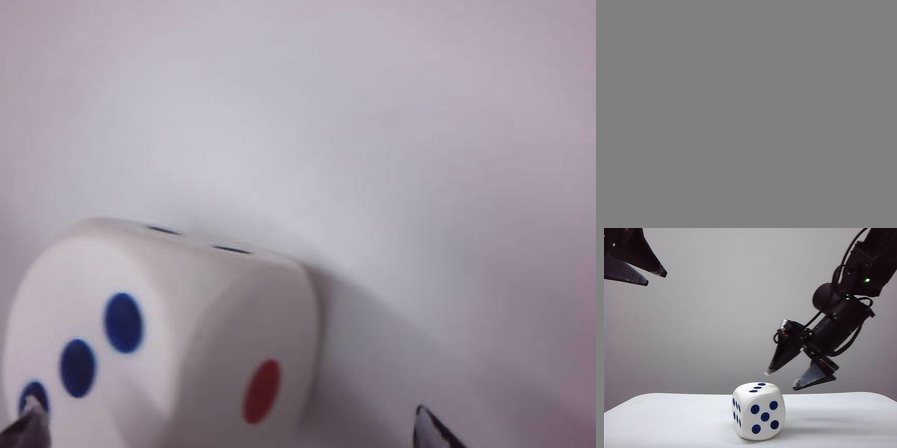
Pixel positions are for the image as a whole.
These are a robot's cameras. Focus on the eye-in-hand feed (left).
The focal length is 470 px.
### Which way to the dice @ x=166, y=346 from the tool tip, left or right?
For the dice @ x=166, y=346, it's left.

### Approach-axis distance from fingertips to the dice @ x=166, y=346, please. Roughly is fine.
1 inch in the pointing direction.

